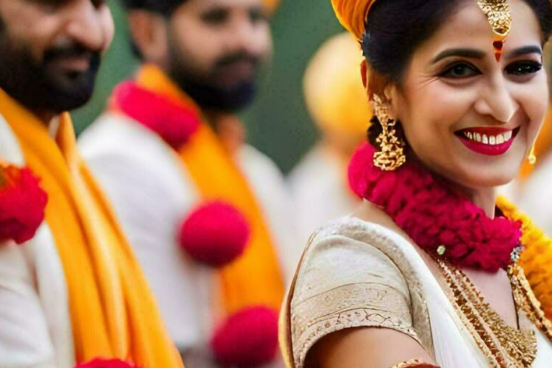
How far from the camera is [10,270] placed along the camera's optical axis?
2.56 m

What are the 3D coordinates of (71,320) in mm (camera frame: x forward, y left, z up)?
(2651, 385, -256)

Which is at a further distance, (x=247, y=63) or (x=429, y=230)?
(x=247, y=63)

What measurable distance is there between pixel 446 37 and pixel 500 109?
0.17m

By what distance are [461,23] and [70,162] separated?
87cm

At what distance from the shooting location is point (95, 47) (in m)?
2.83

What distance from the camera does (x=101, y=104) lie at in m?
5.29

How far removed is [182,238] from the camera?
168 inches

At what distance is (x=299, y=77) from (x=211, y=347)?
2.51m

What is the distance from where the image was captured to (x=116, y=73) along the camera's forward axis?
17.2ft

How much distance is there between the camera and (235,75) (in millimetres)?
4767

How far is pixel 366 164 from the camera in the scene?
8.97 ft

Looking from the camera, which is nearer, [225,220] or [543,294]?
[543,294]

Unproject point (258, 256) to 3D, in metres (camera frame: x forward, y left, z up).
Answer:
(4.50, 0.05, -0.23)

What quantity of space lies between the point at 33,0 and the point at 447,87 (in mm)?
836

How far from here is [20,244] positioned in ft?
8.55

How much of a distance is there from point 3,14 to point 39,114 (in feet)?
0.69

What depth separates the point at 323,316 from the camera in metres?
2.42

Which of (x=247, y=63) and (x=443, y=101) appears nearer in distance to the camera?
(x=443, y=101)

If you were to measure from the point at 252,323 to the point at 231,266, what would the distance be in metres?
0.35

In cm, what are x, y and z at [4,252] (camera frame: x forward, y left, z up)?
(257, 49, -12)
